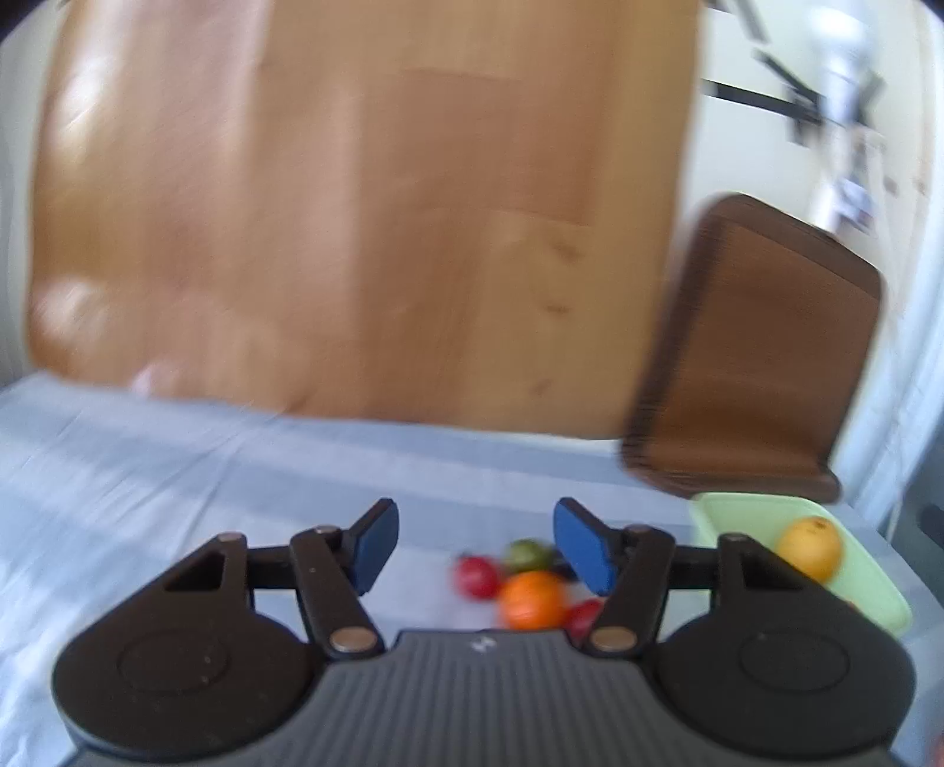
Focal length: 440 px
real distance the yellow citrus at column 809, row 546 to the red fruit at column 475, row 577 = 10 inches
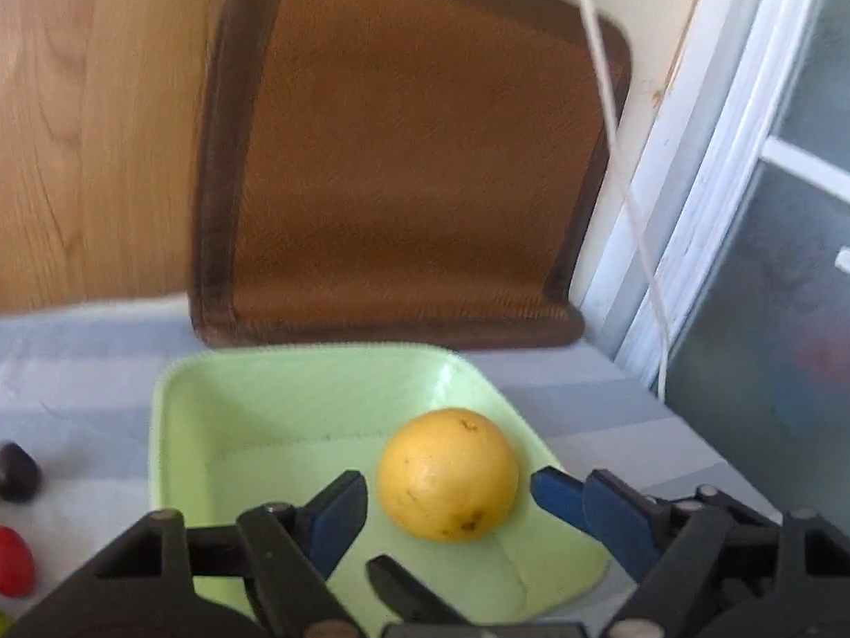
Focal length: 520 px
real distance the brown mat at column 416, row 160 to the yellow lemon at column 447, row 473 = 11 inches
